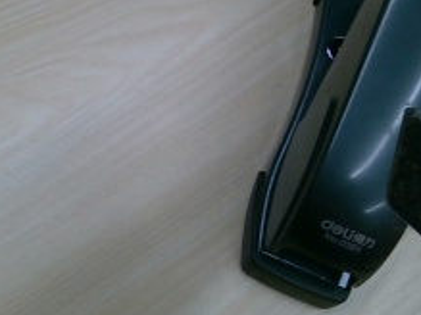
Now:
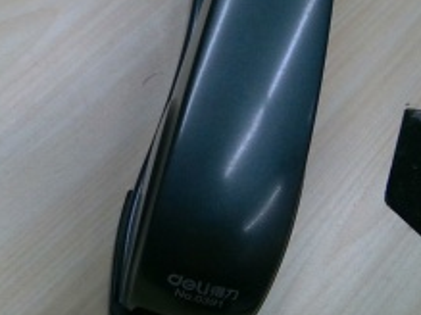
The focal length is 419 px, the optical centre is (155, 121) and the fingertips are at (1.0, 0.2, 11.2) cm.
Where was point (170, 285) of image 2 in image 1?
[321, 228]
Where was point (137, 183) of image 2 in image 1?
[271, 165]
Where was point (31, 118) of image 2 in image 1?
[183, 103]
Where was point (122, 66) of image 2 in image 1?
[255, 74]
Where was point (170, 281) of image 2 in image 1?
[322, 225]
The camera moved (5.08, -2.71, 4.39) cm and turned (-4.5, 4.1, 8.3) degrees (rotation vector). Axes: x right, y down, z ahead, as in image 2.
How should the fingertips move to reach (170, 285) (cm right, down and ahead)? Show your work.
In image 1: (321, 228)
Lens distortion: small
Corrected for the turn = (321, 228) rotated by (4.5, -4.1, -8.3) degrees = (296, 170)
Parallax in x = 296 - 170 = 126 px
Pixels from centre = 296 - 155 = 141 px
Depth = (focal length * move right - pixels from centre * move ahead) / parallax = (419 * 5.08 - 141 * 4.39) / 126 = (2128.52 - 618.99) / 126 = 1509.53 / 126 = 12.0 cm
Right of the camera = (x - centre x) * depth / focal length = (170 - 155) * 12.0 / 419 = 0.4 cm
Down from the camera = (y - centre y) * depth / focal length = (285 - 121) * 12.0 / 419 = 4.7 cm
From the fingertips = (right, down, depth) - fingertips = (0.4, 4.7, 12.0) - (1.0, 0.2, 11.2) = (-0.6, 4.5, 0.8) cm
If I closed now, would that point be between the fingertips? no
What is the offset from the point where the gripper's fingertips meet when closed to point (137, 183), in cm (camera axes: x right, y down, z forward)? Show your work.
In image 1: (271, 165)
Lens distortion: small
Corrected for the turn = (271, 165) rotated by (4.5, -4.1, -8.3) degrees = (242, 117)
Parallax in x = 242 - 137 = 105 px
Pixels from centre = 242 - 155 = 87 px
Depth = (focal length * move right - pixels from centre * move ahead) / parallax = (419 * 5.08 - 87 * 4.39) / 105 = (2128.52 - 381.93) / 105 = 1746.59 / 105 = 16.6 cm
Right of the camera = (x - centre x) * depth / focal length = (137 - 155) * 16.6 / 419 = -0.7 cm
Down from the camera = (y - centre y) * depth / focal length = (183 - 121) * 16.6 / 419 = 2.5 cm
From the fingertips = (right, down, depth) - fingertips = (-0.7, 2.5, 16.6) - (1.0, 0.2, 11.2) = (-1.7, 2.3, 5.4) cm
If I closed now, would that point be between the fingertips? no
